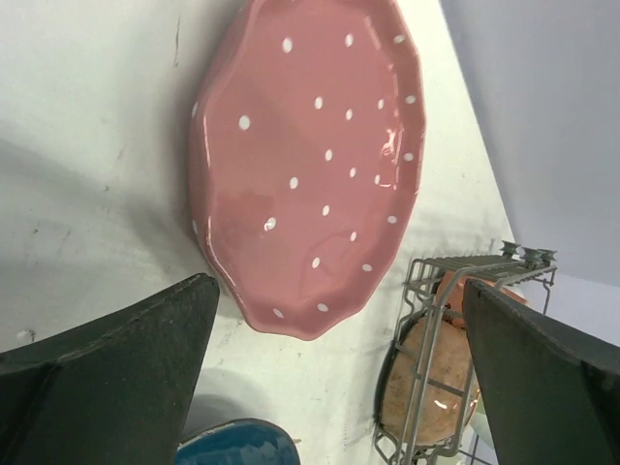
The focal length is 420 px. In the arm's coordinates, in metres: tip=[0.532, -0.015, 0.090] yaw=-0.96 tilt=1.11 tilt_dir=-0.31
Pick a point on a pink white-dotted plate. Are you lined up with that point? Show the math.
Pink white-dotted plate: pixel (317, 165)
Spot straight below the gripper: (216, 252)
Gap right in the picture ~ 0.080 m
Gap up in the picture ~ 0.028 m
Picture right, in the arm's axes = (cos(yaw), sin(yaw)) = (cos(-0.96), sin(-0.96)) = (0.574, -0.819)
Picture up, in the arm's axes = (-sin(yaw), cos(yaw)) = (0.819, 0.574)
Move = gap right * picture right + gap up * picture up = 0.080 * (0.574, -0.819) + 0.028 * (0.819, 0.574) = (0.069, -0.049) m
Goal = tip + move = (0.532, -0.015) + (0.069, -0.049) = (0.601, -0.064) m
Distance to move = sqrt(0.069**2 + (-0.049)**2) = 0.085 m
Lined up (within 0.02 m)? 0.085 >= 0.02, so no
